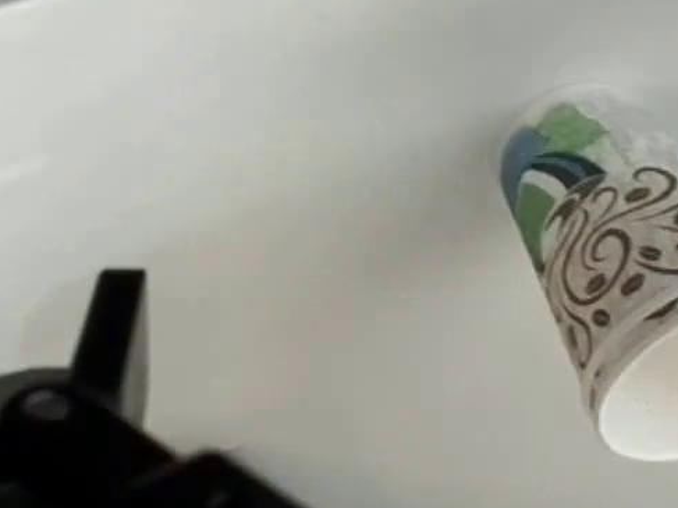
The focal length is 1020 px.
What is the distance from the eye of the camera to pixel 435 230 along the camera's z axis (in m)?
0.43

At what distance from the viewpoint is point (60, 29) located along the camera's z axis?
12.55 inches

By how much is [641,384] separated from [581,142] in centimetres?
9.2

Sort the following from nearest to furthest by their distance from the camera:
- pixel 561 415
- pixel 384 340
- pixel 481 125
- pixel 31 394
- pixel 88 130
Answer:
pixel 31 394
pixel 88 130
pixel 481 125
pixel 384 340
pixel 561 415

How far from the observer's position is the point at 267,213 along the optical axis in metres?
0.40

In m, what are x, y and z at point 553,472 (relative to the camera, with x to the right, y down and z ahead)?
(0.120, 0.124, 0.607)

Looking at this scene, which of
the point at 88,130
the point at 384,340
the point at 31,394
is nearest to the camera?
the point at 31,394

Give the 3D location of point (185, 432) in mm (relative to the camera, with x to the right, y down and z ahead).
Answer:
(-74, 85, 489)

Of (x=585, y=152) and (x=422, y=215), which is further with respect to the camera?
(x=422, y=215)

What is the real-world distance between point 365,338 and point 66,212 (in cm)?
16.2

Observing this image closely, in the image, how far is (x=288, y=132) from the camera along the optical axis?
1.231ft

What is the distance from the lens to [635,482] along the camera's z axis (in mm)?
640

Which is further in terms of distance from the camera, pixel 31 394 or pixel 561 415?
pixel 561 415

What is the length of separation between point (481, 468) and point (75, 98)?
0.34 metres

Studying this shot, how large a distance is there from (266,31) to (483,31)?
8.0cm

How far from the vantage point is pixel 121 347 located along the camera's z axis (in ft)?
0.42

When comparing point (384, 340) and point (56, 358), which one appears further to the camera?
point (384, 340)

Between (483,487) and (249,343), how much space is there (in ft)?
0.69

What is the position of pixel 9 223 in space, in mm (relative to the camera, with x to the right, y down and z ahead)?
(-123, -11, 368)

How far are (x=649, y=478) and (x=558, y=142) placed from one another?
13.02 inches

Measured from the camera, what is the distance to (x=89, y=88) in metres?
0.34

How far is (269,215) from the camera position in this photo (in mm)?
402

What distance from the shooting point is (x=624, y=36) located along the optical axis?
38.7 cm
